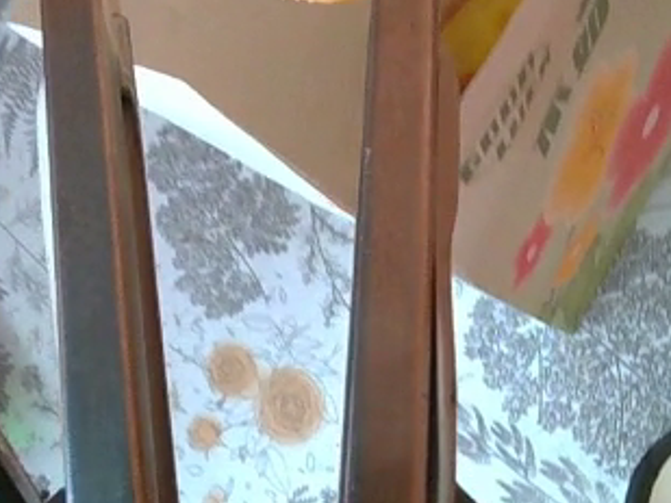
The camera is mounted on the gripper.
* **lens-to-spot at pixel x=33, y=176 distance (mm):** 556
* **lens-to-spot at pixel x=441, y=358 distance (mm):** 84
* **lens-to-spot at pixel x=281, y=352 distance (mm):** 453
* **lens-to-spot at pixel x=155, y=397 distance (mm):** 85
